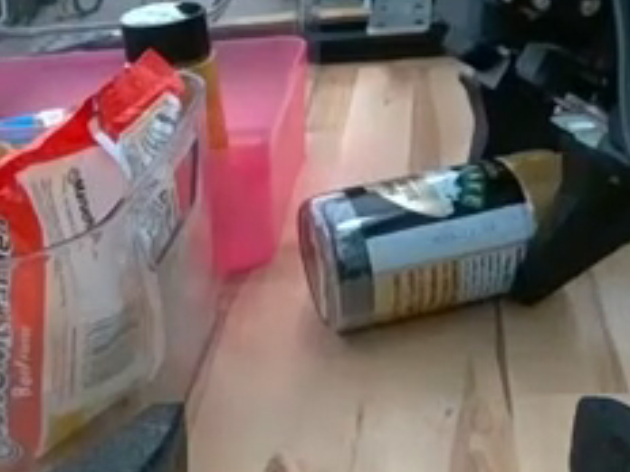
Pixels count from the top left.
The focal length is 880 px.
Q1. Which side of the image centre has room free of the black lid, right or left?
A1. right

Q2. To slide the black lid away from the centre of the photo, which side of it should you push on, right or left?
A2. right

